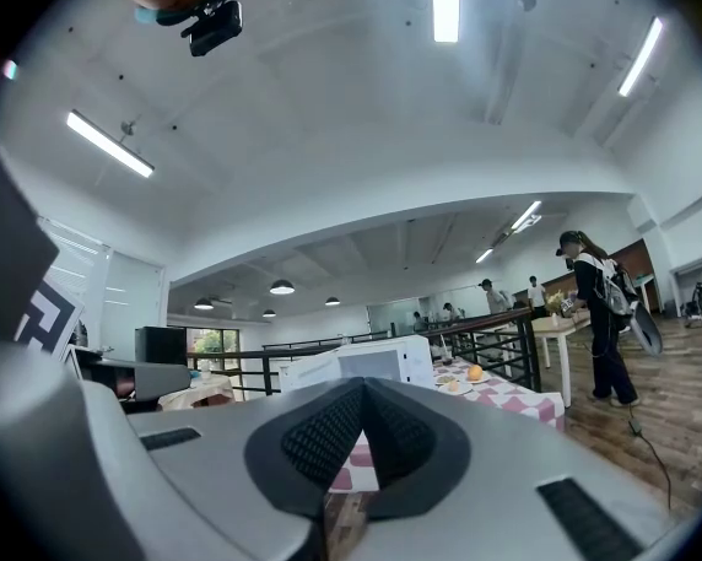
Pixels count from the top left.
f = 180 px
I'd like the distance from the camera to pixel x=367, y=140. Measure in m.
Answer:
roughly 1.89 m
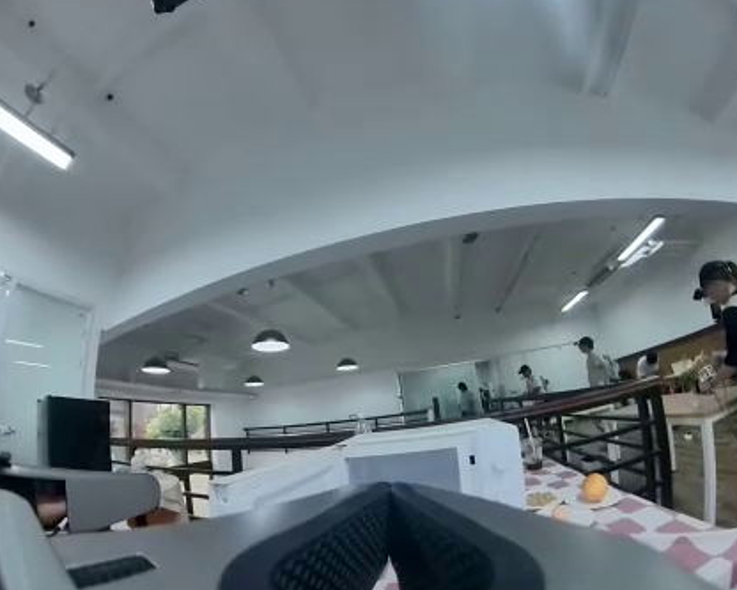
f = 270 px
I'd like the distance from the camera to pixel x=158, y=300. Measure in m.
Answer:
roughly 2.07 m
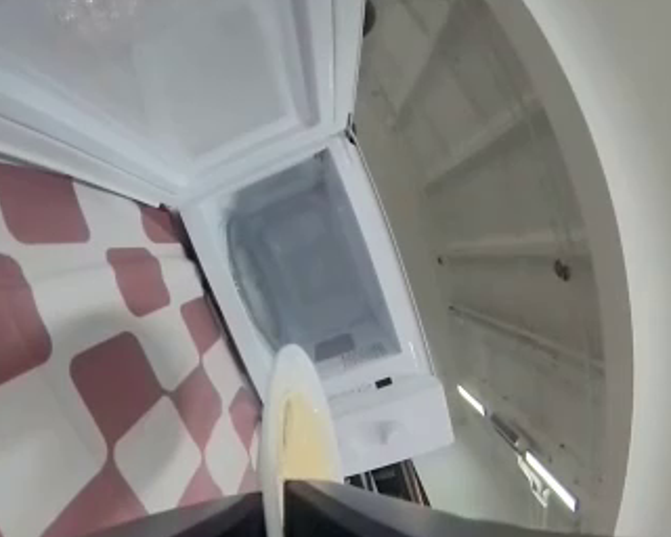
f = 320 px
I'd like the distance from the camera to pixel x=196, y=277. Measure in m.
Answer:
roughly 0.40 m
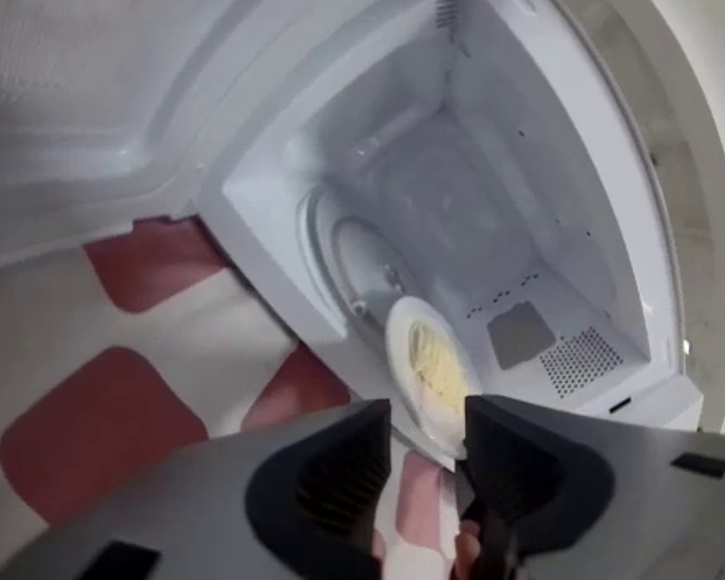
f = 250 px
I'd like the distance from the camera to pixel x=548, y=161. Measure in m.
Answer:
roughly 0.16 m
